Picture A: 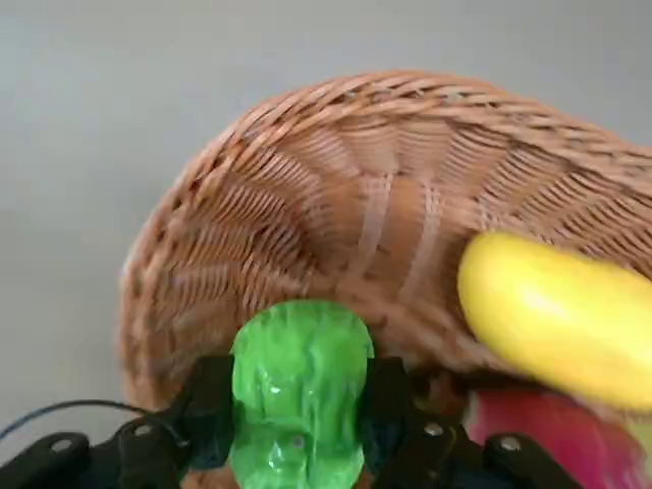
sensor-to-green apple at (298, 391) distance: 11.4 cm
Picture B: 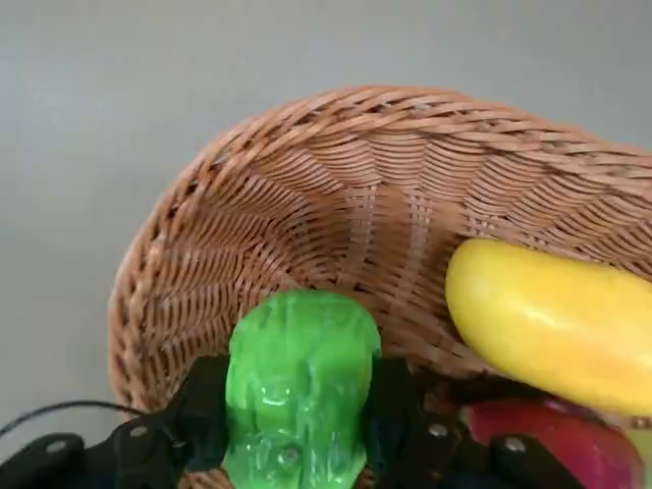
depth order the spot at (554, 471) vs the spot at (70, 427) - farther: The spot at (70, 427)
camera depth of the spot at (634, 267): 19.6 cm
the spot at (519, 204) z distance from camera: 18.9 cm
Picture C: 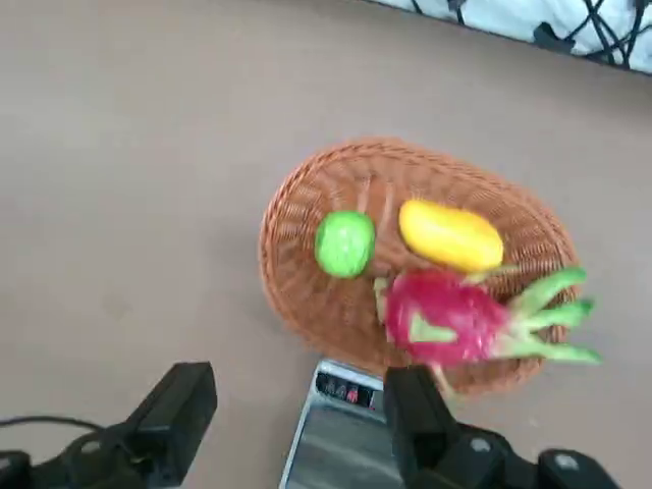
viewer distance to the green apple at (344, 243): 41.2 cm
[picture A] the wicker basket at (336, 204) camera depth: 21.8 cm
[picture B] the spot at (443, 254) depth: 21.4 cm
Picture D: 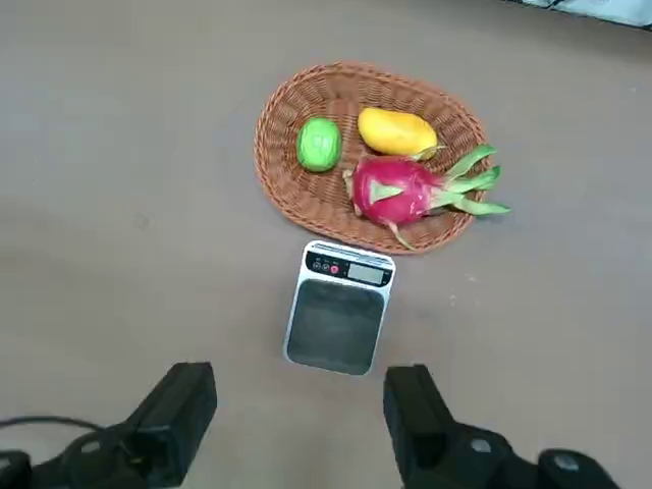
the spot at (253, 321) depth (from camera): 65.9 cm
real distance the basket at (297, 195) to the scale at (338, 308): 19.2 cm
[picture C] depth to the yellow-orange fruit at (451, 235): 41.2 cm
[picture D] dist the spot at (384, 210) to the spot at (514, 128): 27.5 cm
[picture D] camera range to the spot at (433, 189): 51.6 cm
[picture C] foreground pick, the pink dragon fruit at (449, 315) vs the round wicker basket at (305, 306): The pink dragon fruit
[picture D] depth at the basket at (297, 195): 61.6 cm
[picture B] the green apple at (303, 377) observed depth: 11.5 cm
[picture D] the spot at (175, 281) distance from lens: 65.4 cm
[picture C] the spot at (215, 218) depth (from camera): 49.9 cm
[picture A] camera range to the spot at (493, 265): 17.7 cm
